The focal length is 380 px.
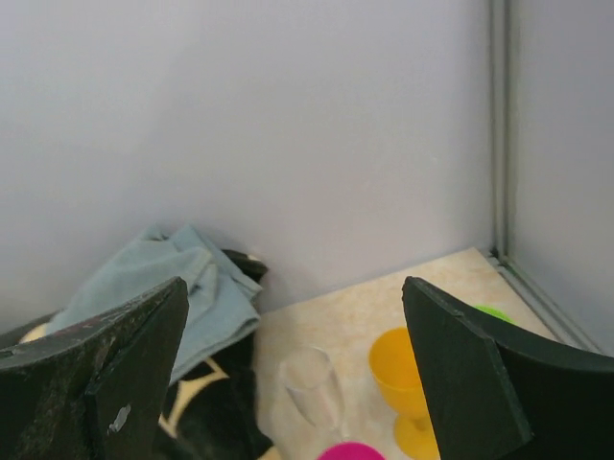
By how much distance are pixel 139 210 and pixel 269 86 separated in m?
0.302

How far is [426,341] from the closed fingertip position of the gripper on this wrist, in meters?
0.053

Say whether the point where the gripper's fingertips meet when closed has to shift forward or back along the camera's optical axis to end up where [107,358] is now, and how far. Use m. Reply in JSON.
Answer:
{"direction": "back", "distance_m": 0.063}

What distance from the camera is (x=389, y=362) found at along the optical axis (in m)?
0.449

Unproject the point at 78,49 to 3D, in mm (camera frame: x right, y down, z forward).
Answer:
(-306, -246, 497)

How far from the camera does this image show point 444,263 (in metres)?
0.734

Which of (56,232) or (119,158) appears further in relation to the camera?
(56,232)

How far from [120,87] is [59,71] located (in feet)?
0.257

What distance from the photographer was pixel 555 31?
1.508 ft

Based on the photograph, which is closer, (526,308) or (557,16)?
(557,16)

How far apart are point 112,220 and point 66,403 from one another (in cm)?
64.1

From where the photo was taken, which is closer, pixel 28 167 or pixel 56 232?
pixel 28 167

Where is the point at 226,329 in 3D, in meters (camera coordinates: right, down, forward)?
(-0.110, 0.132, 0.516)

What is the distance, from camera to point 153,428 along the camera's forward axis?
0.369 feet

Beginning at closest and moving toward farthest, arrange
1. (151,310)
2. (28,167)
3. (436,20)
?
(151,310), (436,20), (28,167)

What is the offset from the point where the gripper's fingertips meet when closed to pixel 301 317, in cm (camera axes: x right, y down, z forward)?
(-0.6, 14.2, 57.4)

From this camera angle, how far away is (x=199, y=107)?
0.560 m

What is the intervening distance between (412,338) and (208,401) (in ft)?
1.394

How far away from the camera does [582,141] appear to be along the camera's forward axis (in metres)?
0.470

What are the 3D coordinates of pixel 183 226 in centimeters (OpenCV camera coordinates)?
(-20.3, -1.1, 61.9)

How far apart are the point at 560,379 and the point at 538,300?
68.1 cm

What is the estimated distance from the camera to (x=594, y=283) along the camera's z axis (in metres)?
0.530

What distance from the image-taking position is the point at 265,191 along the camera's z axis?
651 millimetres

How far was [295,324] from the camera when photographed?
0.713 metres

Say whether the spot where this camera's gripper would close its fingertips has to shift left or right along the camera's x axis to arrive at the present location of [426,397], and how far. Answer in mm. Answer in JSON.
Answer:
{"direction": "right", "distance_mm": 43}

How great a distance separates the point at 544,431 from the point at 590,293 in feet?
2.009

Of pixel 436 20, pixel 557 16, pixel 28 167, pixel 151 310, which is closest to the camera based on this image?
pixel 151 310
